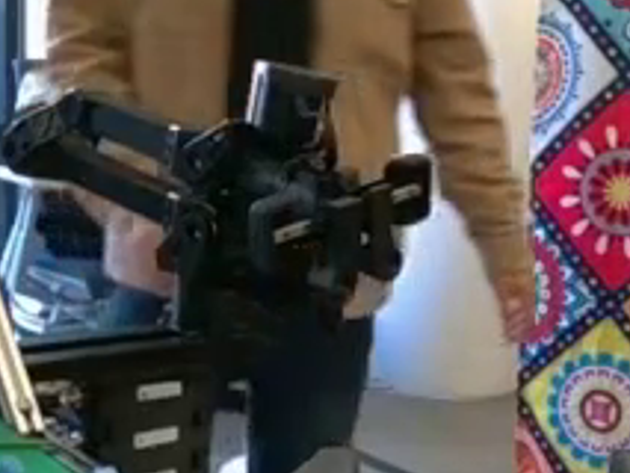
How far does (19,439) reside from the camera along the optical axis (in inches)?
27.50

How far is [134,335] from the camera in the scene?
91.3 cm

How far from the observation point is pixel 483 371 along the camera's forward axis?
12.080 ft

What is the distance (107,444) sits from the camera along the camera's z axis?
2.897ft

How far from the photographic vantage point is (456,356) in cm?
370.2

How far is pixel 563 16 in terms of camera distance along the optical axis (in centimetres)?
214.4

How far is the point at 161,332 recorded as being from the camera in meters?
0.929

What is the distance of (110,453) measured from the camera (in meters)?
0.888

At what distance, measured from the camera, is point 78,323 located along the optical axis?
2.971 feet
